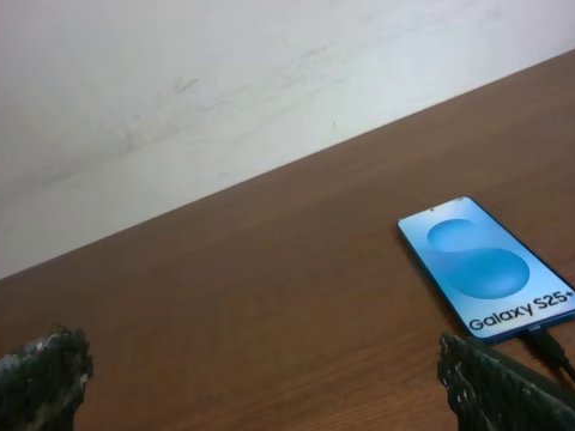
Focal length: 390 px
Depth comparison of point (x=297, y=328) and point (x=230, y=67): the farther is point (x=230, y=67).
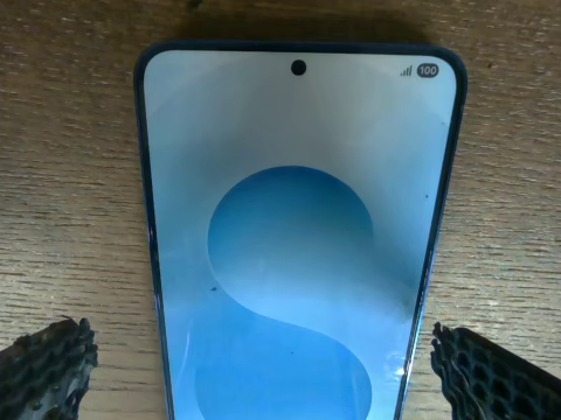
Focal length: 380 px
Depth comparison of point (x=329, y=48) and point (x=270, y=275): the farther is point (x=270, y=275).
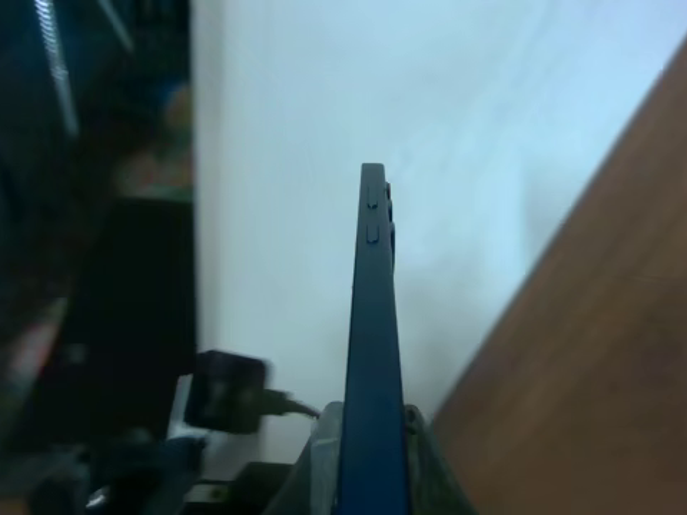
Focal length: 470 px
Depth comparison of point (x=269, y=116) and point (x=83, y=37): the farther is point (x=83, y=37).
